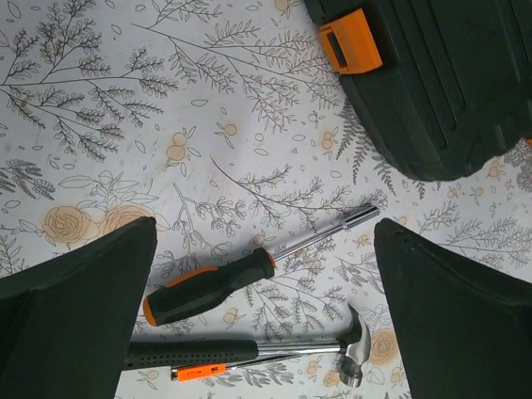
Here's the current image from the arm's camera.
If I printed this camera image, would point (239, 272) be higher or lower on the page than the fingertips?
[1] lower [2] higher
1
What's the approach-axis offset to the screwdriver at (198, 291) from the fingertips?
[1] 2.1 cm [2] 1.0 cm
1
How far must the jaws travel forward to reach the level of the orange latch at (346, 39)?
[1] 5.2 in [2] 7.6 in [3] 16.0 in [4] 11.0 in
1
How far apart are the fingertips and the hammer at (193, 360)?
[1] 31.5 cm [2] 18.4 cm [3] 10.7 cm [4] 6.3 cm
2
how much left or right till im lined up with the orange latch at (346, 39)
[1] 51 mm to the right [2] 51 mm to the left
1
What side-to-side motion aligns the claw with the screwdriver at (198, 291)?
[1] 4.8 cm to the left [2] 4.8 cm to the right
1
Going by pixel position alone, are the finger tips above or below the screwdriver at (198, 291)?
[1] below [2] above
2
